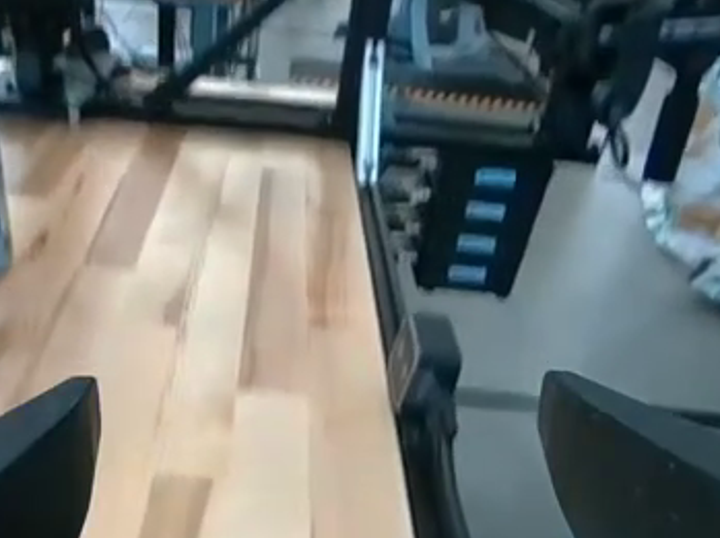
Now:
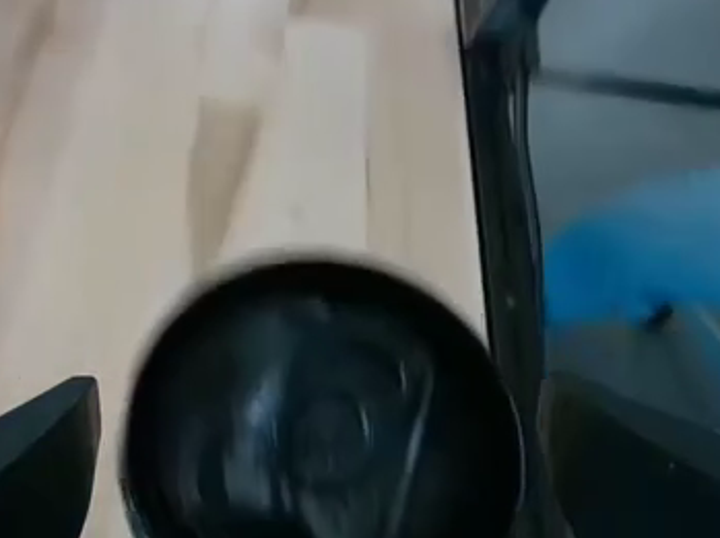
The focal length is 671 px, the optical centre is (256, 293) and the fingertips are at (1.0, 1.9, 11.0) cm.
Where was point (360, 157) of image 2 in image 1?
[304, 523]
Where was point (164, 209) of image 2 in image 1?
out of view
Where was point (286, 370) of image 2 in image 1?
out of view
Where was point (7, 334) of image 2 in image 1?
out of view
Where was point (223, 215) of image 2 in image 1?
out of view
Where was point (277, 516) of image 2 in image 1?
out of view
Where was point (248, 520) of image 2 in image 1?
out of view
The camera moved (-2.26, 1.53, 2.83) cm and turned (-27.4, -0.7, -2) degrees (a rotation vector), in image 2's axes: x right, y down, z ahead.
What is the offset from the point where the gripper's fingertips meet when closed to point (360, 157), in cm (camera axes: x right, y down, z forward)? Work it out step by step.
Same point in image 1: (304, 523)
Lens distortion: small
Corrected for the turn = (304, 523) rotated by (27.4, 0.7, 2) degrees = (308, 195)
Disparity in x = 308 - 360 = -52 px
Pixels from centre = 308 - 256 = 52 px
Depth = (focal length × move right - pixels from centre × move ahead) / disparity = (671 × (-2.26) - 52 × 2.83) / (-52) = (-1516.46 - 147.16) / (-52) = -1663.62 / (-52) = 32.0 cm
Right of the camera = (x - centre x) × depth / focal length = (360 - 256) × 32.0 / 671 = 5.0 cm
Down from the camera = (y - centre y) × depth / focal length = (157 - 293) × 32.0 / 671 = -6.5 cm
Offset = (right, down, depth) - fingertips = (5.0, -6.5, 32.0) - (1.0, 1.9, 11.0) = (4.0, -8.4, 21.0) cm
Between the fingers? no
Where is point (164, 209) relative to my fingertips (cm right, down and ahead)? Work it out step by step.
Same point in image 1: out of view, so can't triangulate
Estimated depth ≈ 29.8 cm
Right of the camera = (x - centre x) × depth / focal length = (164 - 256) × 29.8 / 671 = -4.1 cm
Down from the camera = (y - centre y) × depth / focal length = (209 - 293) × 29.8 / 671 = -3.7 cm
Offset = (right, down, depth) - fingertips = (-4.1, -3.7, 29.8) - (1.0, 1.9, 11.0) = (-5.1, -5.6, 18.8) cm
Between the fingers? no
